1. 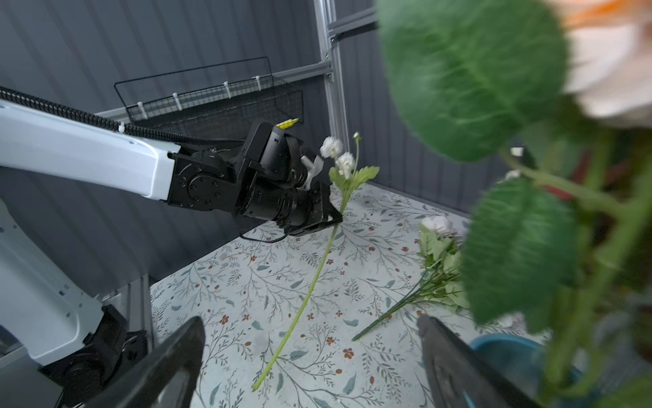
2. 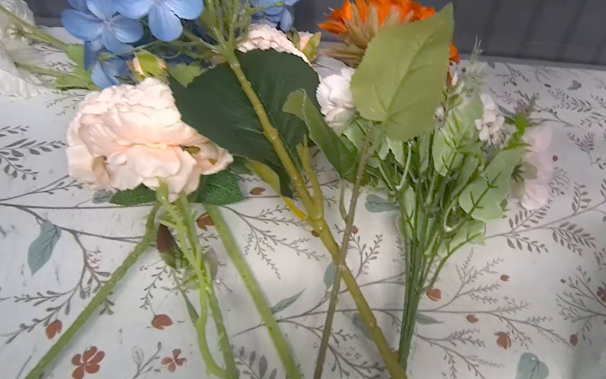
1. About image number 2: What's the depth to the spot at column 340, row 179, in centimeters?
35.8 centimeters
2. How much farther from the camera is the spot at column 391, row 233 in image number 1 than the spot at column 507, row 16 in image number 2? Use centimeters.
10.7 centimeters
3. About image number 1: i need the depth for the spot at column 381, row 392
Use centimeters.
31.7 centimeters
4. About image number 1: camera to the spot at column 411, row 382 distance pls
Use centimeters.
32.0 centimeters
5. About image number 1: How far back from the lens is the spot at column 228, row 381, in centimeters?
36.7 centimeters
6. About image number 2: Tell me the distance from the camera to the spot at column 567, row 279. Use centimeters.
28.4 centimeters
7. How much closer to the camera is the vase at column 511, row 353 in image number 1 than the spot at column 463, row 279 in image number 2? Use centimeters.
14.3 centimeters
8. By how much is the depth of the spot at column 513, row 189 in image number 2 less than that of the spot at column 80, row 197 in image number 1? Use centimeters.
19.6 centimeters
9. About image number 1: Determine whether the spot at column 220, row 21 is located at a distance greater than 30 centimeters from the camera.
Yes
